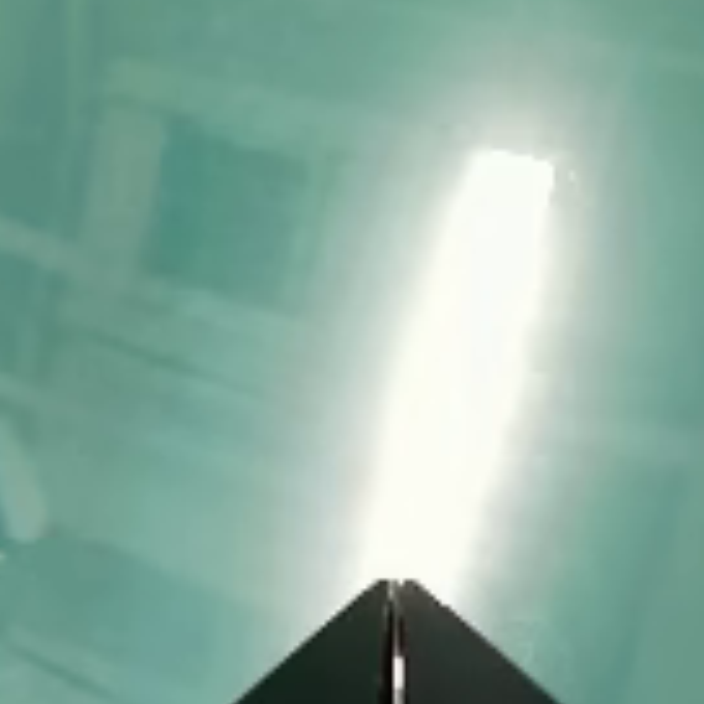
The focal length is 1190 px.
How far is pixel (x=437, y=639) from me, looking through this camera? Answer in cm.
Estimated at 14.1 cm.
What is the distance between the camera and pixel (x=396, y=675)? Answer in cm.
Close to 14.4 cm.
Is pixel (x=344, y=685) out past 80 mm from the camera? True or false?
true
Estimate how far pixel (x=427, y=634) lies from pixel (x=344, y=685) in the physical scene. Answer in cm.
I get 1.9 cm.
